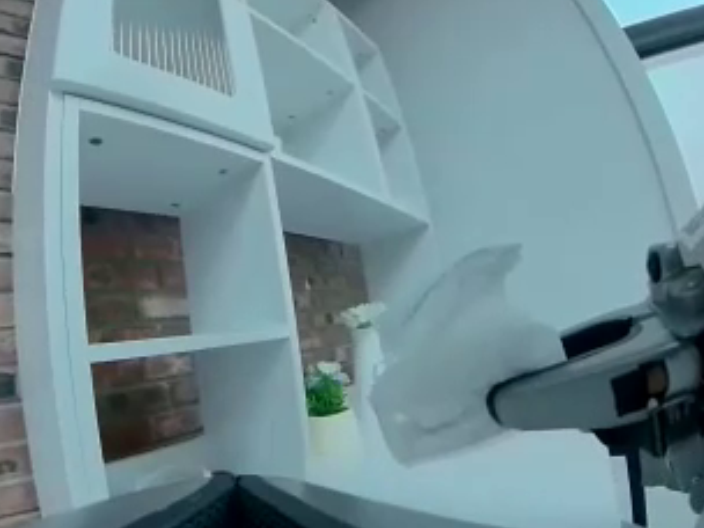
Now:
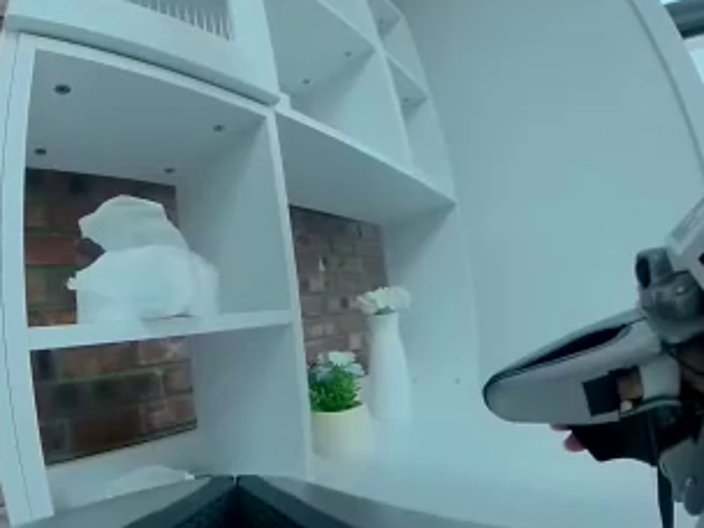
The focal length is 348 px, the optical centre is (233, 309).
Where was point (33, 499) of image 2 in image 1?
[90, 486]
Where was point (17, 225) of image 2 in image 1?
[74, 263]
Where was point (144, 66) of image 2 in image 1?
[165, 123]
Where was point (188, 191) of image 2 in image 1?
[192, 223]
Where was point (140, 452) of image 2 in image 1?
[150, 458]
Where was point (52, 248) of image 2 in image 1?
hidden
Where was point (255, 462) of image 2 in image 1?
[256, 463]
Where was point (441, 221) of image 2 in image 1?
[416, 240]
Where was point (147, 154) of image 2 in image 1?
[157, 192]
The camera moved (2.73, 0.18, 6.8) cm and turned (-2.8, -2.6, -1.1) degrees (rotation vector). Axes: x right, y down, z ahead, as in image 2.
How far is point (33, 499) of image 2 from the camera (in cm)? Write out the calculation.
Same point in image 1: (90, 486)
Lens distortion: too large to triangulate
Depth by eye: about 20.0 cm
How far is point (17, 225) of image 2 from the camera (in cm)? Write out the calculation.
Same point in image 1: (74, 263)
Lens distortion: too large to triangulate
Depth by eye: about 21.3 cm
